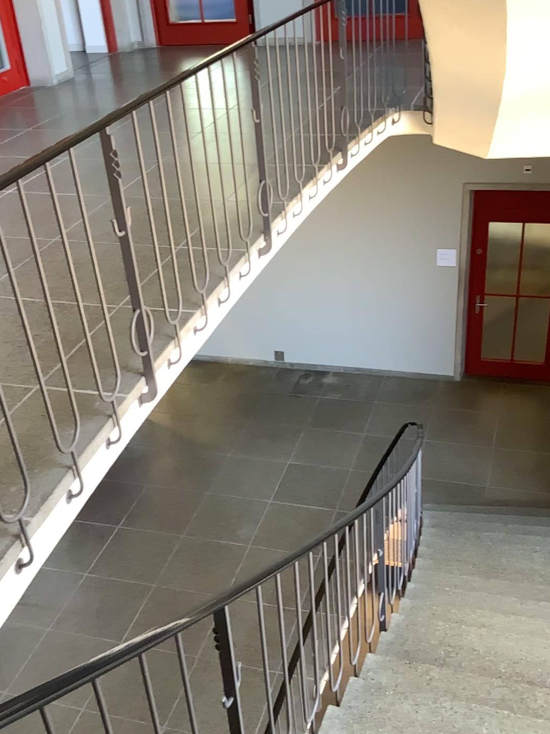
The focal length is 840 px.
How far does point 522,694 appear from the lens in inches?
144

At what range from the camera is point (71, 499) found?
2.67m

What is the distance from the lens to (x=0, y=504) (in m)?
2.48

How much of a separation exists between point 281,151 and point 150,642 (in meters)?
3.20

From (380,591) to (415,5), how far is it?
8.80 ft

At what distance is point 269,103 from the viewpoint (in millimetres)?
4398

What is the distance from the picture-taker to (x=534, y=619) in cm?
459

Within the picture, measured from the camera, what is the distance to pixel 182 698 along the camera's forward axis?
81.6 inches

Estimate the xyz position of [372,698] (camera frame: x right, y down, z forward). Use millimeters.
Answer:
(407, 1383, 3486)

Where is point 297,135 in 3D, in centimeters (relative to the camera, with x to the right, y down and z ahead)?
(12, -127, 465)

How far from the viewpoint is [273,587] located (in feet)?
8.57

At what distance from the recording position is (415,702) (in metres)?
3.51

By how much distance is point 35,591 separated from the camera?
8.24 feet

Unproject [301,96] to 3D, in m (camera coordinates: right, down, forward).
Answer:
(0.14, -1.49, 4.65)

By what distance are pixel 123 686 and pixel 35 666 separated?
57 centimetres
